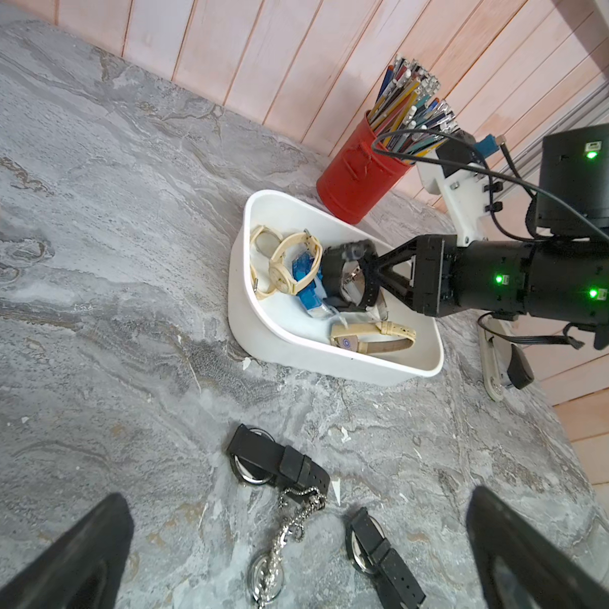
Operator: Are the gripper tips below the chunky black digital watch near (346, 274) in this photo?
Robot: Yes.
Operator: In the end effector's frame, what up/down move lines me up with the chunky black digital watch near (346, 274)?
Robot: It's 3.8 cm down in the gripper's frame.
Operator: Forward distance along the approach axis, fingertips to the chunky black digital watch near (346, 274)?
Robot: Around 26.4 cm forward.
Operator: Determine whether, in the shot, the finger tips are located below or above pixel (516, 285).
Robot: The finger tips appear below pixel (516, 285) in the shot.
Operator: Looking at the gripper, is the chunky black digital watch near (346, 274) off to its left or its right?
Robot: Going by the photo, right.
